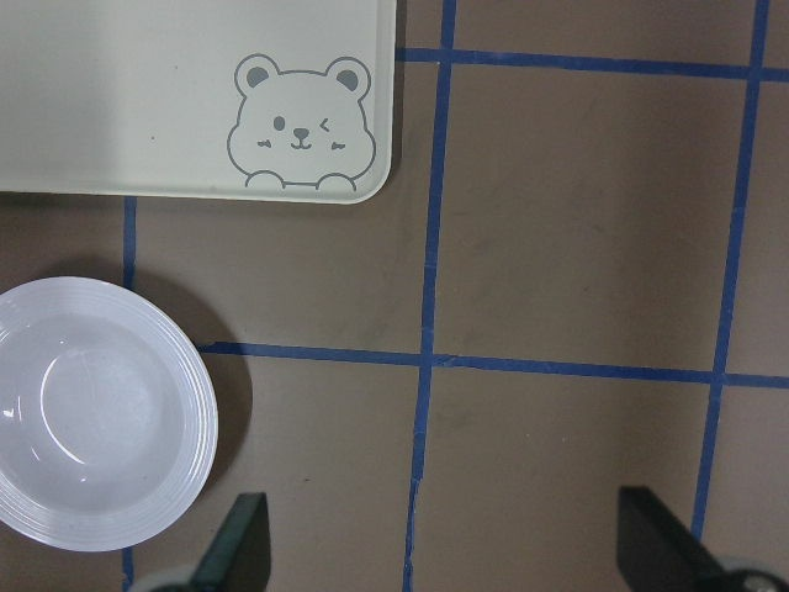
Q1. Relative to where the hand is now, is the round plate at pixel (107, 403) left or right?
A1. Hmm, left.

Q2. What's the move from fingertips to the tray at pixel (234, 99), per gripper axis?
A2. Move the gripper 138 mm to the left, 177 mm up and 303 mm forward.

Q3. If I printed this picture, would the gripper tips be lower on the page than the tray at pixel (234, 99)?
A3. Yes.

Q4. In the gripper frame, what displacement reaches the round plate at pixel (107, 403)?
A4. Using the gripper's own axes, the move from the fingertips to the round plate at pixel (107, 403) is 251 mm to the left, 65 mm down and 304 mm forward.

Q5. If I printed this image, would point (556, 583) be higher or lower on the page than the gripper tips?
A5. Point (556, 583) is lower in the image.

